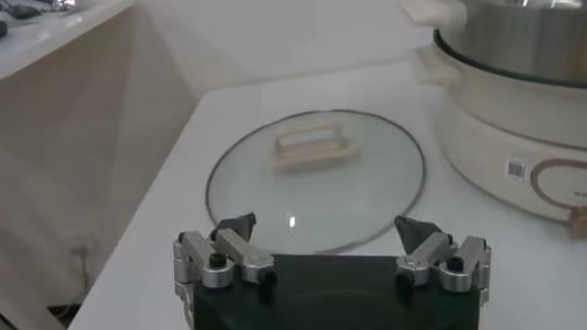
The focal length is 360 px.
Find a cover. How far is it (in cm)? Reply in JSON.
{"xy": [317, 181], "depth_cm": 44.6}
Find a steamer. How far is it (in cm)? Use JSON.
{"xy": [557, 95], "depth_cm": 27.3}
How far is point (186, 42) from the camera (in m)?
0.700
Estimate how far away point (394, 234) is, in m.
0.363
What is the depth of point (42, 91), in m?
0.761
